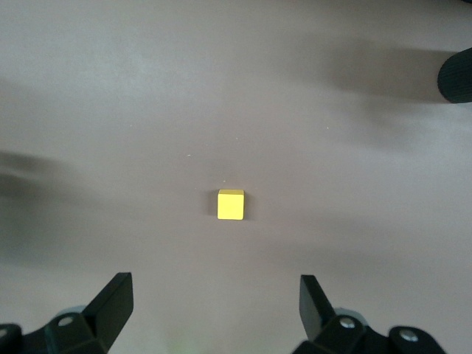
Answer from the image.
Q1. How far ahead along the tool axis is the yellow block at (230, 198) from the TCP? Round it.
A1. About 39 centimeters.

